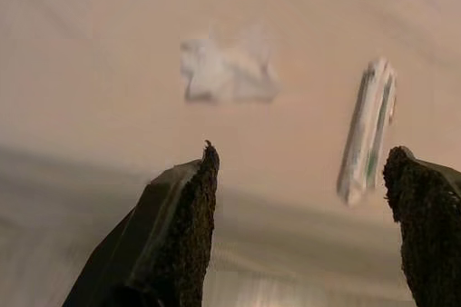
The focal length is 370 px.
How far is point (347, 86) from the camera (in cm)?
32.2
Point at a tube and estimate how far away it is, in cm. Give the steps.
Pixel: (367, 129)
Opposite edges: (350, 128), (385, 136)
Size in the image = √((385 − 350)² + (136 − 128)²) = 36 px
Physical size ≈ 3.1 cm
Distance from the camera = focal length × physical size / size in the image = 370 × 3.1 / 36 = 31.9 cm
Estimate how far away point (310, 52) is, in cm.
33.2
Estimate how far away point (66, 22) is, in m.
0.324
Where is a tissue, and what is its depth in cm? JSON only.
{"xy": [226, 73], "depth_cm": 31.3}
